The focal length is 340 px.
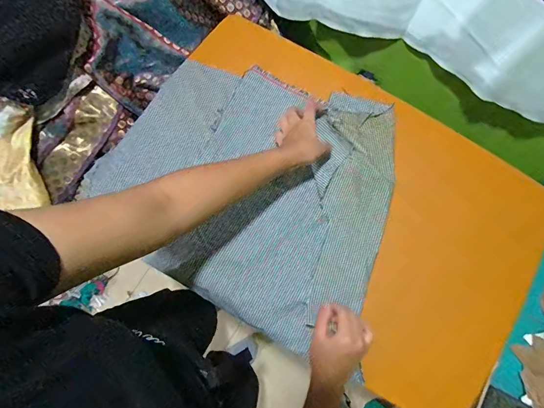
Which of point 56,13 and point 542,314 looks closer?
point 56,13

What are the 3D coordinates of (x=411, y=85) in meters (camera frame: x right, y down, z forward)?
(0.373, -0.318, 0.916)

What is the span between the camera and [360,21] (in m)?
0.77

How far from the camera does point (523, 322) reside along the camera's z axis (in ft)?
2.25

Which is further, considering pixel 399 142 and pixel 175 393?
pixel 399 142

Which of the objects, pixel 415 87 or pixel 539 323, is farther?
pixel 415 87

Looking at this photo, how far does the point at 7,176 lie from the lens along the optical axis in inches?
27.76

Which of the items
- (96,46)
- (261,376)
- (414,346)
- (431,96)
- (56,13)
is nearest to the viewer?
(56,13)

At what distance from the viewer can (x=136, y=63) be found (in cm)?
71.5

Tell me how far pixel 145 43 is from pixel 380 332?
2.634 feet

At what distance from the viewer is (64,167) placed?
747 mm

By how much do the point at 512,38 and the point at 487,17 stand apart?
59mm

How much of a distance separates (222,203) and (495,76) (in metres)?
0.64

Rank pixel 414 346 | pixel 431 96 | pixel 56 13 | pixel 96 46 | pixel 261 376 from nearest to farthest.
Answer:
pixel 56 13
pixel 96 46
pixel 414 346
pixel 431 96
pixel 261 376

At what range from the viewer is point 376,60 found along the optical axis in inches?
36.34

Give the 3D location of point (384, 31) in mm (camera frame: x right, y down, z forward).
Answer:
(254, -391, 774)

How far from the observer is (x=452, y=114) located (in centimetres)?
89.6

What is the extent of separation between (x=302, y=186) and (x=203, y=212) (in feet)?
0.80

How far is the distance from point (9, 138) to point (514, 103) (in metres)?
1.04

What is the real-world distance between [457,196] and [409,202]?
10.1 cm

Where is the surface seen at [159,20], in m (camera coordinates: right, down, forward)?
(-0.227, -0.371, 0.693)

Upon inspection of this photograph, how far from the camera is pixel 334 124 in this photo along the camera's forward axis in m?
0.60

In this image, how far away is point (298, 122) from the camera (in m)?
0.57
